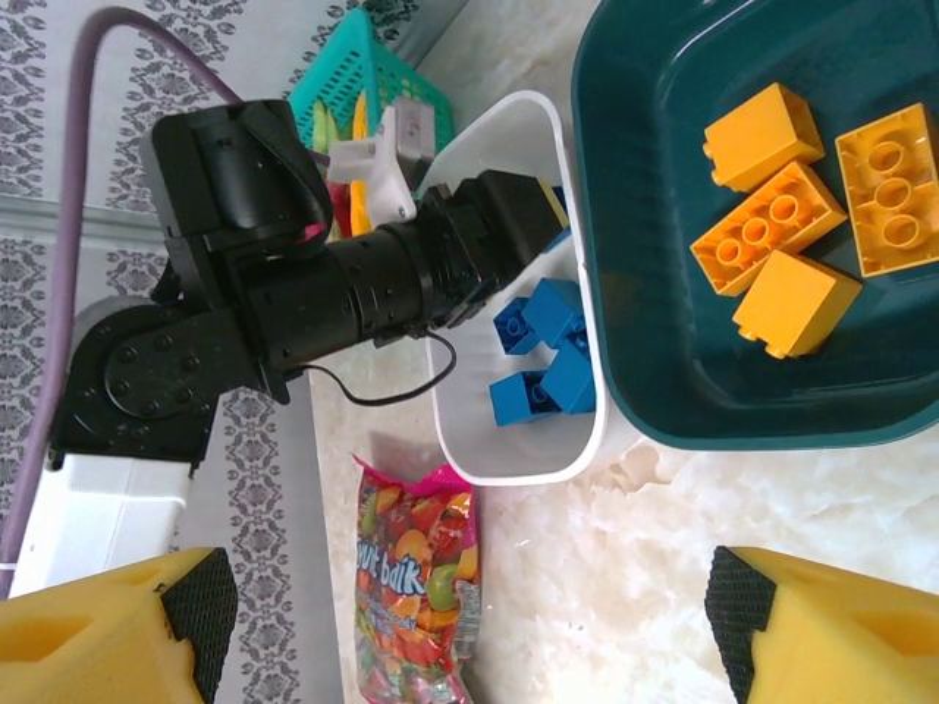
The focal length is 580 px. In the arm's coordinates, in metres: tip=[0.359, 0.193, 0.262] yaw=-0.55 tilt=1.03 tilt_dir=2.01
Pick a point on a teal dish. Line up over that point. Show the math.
Teal dish: at (631, 338)
Where the gripper would land: right of the image
Gap right in the image ≈ -0.131 m
Gap up in the image ≈ 0.056 m
Image right, in the arm's axes = (cos(yaw), sin(yaw)) = (cos(-0.55), sin(-0.55)) = (0.853, -0.523)
Image up, in the arm's axes = (-sin(yaw), cos(yaw)) = (0.523, 0.853)
Move = gap right × image right + gap up × image up = -0.131 × (0.853, -0.523) + 0.056 × (0.523, 0.853) = (-0.082, 0.116) m
New position = tip + move = (0.359, 0.193) + (-0.082, 0.116) = (0.277, 0.309) m
Distance to move = √((-0.082)² + 0.116²) = 0.142 m
Lined up already (within 0.02 m)? 0.142 ≥ 0.02, so no
